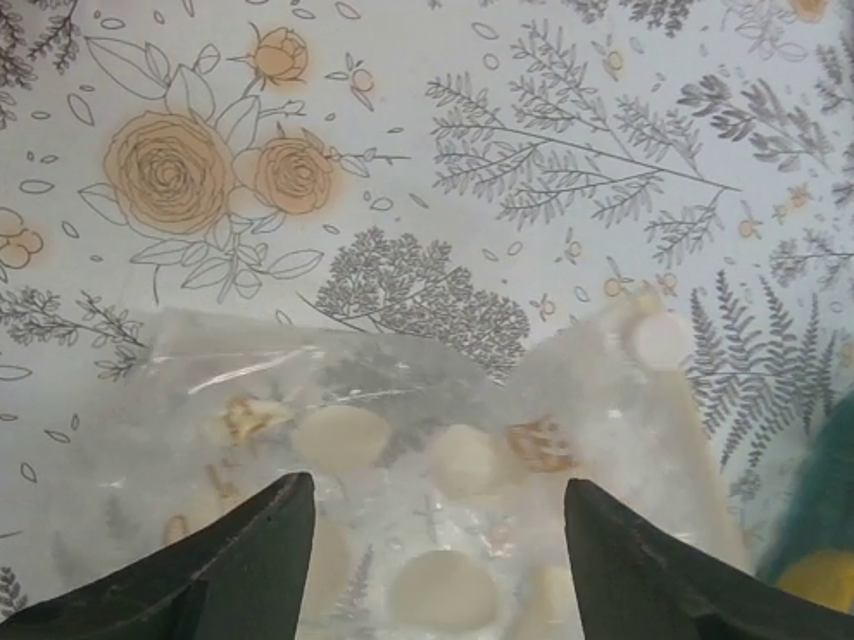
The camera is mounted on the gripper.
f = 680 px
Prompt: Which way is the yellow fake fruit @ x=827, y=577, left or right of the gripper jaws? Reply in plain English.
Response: Should be right.

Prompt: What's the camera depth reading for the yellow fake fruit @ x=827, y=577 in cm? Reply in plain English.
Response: Roughly 33.2 centimeters.

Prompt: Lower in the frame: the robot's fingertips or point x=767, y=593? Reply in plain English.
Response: Point x=767, y=593 is lower in the frame.

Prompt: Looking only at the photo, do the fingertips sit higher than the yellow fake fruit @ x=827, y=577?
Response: Yes.

